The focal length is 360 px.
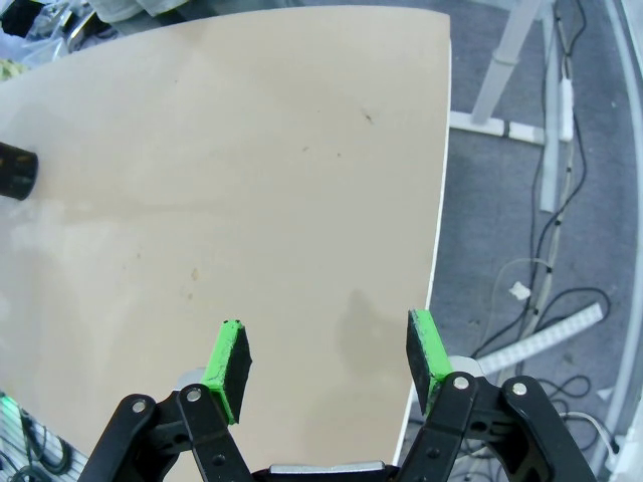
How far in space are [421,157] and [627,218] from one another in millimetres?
1261

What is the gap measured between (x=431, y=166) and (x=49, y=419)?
0.608 metres

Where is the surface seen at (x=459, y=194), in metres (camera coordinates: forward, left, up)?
(1.163, -0.465, 0.182)

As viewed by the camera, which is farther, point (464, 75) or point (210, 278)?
point (464, 75)

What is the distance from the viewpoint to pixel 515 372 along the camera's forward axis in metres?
1.062

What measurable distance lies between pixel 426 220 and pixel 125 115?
0.378 metres

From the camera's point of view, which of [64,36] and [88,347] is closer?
[88,347]

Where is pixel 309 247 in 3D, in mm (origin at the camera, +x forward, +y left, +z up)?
(327, 11, 1)

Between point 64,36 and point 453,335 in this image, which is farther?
point 64,36

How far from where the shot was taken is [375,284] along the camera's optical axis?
1.026ft

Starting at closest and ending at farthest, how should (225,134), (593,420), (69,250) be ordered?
1. (225,134)
2. (69,250)
3. (593,420)

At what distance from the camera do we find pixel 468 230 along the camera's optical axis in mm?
1146

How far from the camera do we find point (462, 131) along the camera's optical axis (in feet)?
3.864

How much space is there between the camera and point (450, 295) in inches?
44.89

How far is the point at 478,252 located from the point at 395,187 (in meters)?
0.938

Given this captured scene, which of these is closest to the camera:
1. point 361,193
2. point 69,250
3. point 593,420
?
point 361,193

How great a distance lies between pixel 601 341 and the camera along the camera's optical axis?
99.7 cm

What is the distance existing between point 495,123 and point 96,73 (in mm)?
1225

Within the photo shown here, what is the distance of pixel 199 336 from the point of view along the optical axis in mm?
344

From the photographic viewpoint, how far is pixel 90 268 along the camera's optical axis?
0.384 m

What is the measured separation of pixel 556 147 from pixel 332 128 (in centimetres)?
116.7

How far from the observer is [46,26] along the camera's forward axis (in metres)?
1.631

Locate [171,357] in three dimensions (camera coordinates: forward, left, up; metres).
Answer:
(0.349, 0.159, -0.116)
